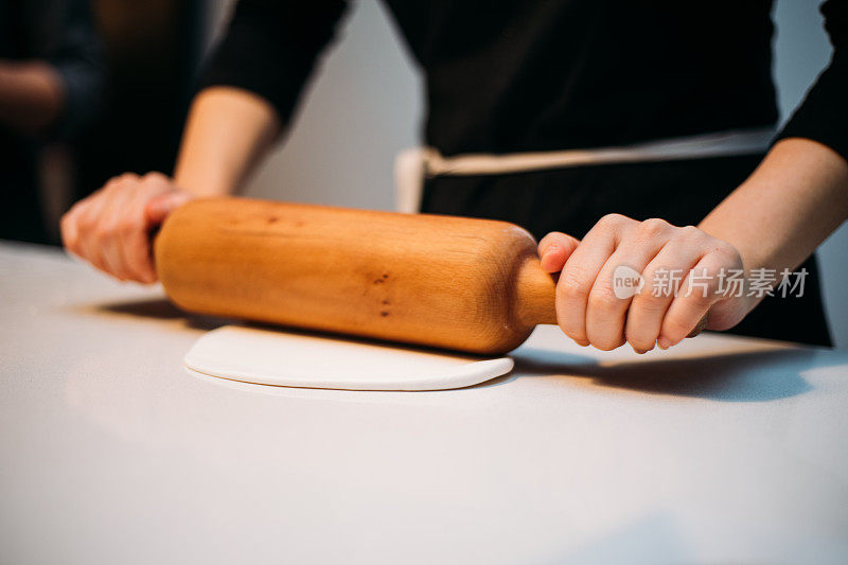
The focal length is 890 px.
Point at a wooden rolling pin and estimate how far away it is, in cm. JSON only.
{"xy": [358, 270], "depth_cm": 45.6}
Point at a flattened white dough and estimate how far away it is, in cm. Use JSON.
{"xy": [332, 364], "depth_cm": 43.9}
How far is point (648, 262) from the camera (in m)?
0.40
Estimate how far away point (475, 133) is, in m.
0.68
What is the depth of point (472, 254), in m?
0.43
